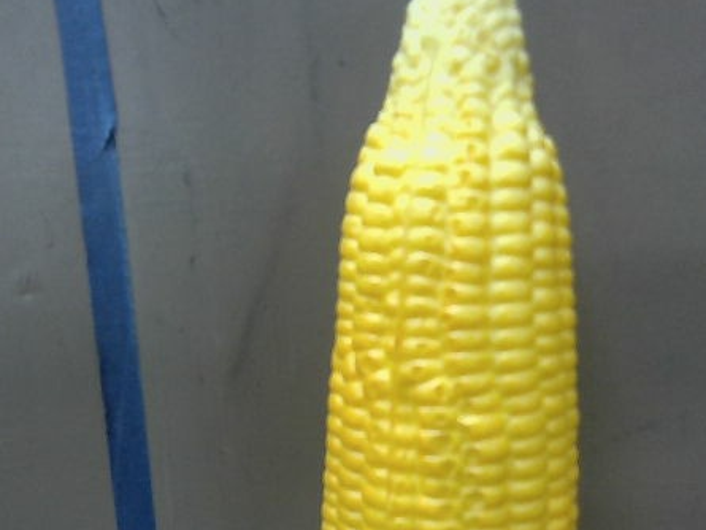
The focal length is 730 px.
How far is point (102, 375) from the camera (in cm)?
17.3
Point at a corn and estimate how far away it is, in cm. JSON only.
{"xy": [449, 505], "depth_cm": 12.3}
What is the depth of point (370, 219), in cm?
12.5
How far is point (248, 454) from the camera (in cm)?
17.3
